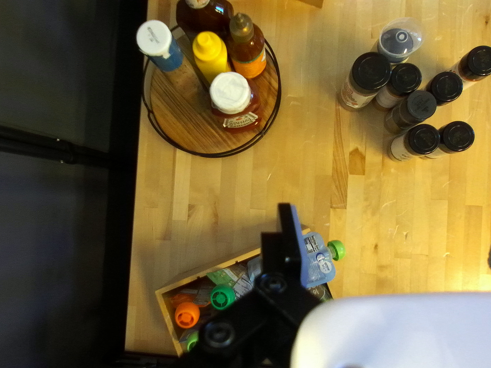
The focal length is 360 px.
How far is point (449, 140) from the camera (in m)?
0.509
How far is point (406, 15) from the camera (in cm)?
62.7
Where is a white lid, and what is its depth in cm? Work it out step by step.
Pixel: (229, 86)
Opposite edges: (230, 72), (230, 113)
Size in the image = 113 - 72 = 41 px
Actual size ≈ 5.4 cm
Depth = focal length * actual size / size in the image = 360 * 5.4 / 41 = 47.4 cm
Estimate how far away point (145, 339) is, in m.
0.652
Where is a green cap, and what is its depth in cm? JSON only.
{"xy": [223, 295], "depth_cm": 47.8}
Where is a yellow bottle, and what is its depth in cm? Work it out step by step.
Pixel: (209, 47)
Opposite edges: (196, 63), (225, 45)
Size in the image = sqrt((225 - 196)^2 + (63 - 45)^2) = 34 px
Actual size ≈ 4.8 cm
Depth = focal length * actual size / size in the image = 360 * 4.8 / 34 = 50.8 cm
